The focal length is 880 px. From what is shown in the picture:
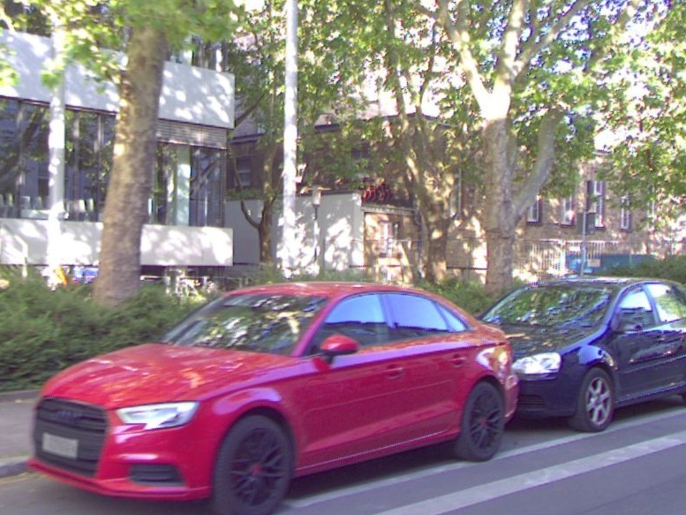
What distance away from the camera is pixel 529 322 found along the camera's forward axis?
31.2 feet

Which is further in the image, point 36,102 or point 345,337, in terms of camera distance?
point 36,102

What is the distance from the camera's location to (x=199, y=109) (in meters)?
26.8

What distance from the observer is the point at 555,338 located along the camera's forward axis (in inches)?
354

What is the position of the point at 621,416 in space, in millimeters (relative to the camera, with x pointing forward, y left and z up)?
(9721, -2809, -1585)

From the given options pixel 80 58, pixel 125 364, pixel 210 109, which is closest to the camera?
pixel 125 364

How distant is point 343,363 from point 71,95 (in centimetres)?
1937

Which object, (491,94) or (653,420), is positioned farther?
(491,94)

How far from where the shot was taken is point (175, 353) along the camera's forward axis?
18.6ft

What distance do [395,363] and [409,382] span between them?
0.19 metres

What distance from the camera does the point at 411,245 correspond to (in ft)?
129

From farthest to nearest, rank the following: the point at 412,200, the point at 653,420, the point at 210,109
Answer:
the point at 412,200, the point at 210,109, the point at 653,420

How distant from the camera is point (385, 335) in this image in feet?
21.4

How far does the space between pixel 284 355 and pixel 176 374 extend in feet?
2.59

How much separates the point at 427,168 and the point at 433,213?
6.92 feet

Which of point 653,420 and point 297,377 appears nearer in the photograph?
point 297,377

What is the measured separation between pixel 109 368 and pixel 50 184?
14.2m

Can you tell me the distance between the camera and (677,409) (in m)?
10.4

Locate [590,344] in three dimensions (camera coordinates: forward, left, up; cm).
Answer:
(899, -233, -80)

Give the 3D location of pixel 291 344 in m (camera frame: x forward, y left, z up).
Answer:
(5.88, 0.35, -0.55)

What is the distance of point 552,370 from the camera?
8.68m

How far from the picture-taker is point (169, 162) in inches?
1029

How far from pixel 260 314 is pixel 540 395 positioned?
9.55ft
